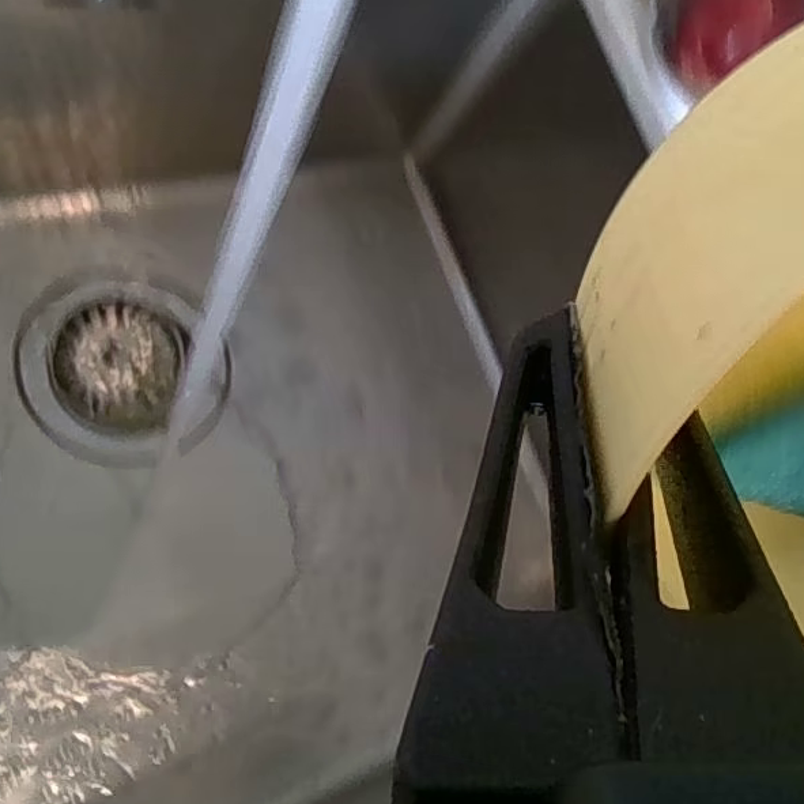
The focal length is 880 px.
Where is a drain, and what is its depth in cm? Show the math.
Location: (99, 354)
Edge pixels: (73, 451), (123, 277)
Span in the image = √((123 - 73)² + (451 - 277)²) = 181 px
Real span ≈ 10.7 cm
Distance = focal length × real span / span in the image = 880 × 10.7 / 181 = 52.0 cm
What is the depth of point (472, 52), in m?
0.53
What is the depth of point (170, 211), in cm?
53.8
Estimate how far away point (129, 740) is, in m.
0.44
